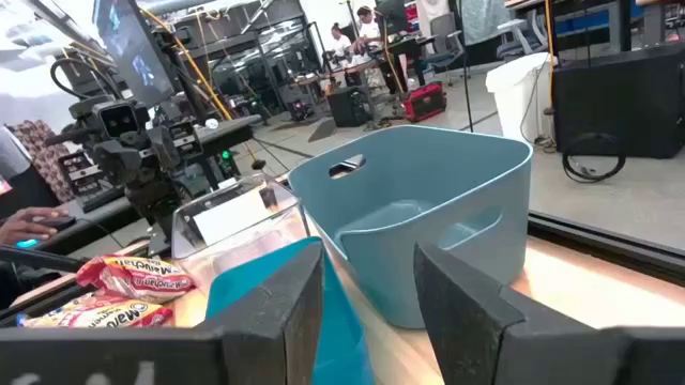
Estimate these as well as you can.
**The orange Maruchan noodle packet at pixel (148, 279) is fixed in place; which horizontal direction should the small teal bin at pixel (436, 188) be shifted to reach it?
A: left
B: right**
A

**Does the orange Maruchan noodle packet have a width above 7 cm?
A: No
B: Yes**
A

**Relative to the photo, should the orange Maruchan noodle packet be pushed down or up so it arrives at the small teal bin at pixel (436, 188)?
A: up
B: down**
A

